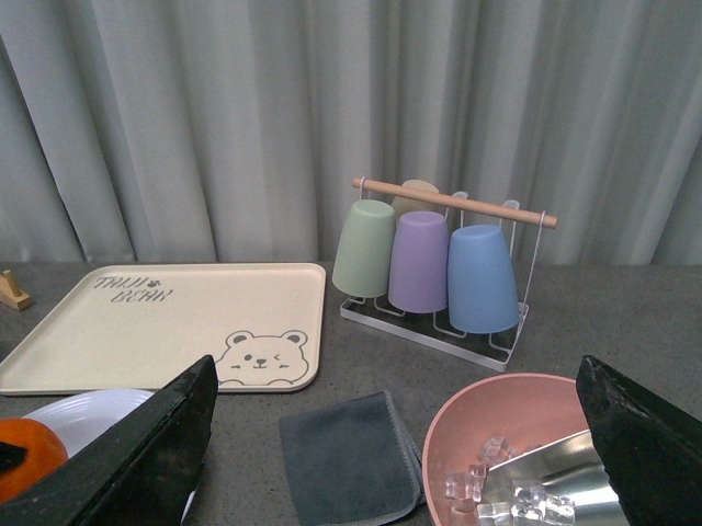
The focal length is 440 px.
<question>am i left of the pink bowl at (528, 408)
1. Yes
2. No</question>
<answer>1.</answer>
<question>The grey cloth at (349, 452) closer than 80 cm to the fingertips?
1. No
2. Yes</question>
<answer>2.</answer>
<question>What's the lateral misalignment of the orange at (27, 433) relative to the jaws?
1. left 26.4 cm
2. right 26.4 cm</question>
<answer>1.</answer>
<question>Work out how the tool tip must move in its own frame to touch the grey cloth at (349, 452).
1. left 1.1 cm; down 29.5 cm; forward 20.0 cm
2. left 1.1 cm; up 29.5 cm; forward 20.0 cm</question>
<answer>1.</answer>
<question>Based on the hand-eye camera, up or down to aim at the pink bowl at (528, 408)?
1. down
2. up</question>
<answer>1.</answer>
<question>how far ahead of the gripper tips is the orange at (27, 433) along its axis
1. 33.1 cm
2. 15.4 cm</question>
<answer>2.</answer>
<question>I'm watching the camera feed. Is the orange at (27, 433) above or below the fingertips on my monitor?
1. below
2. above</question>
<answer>1.</answer>
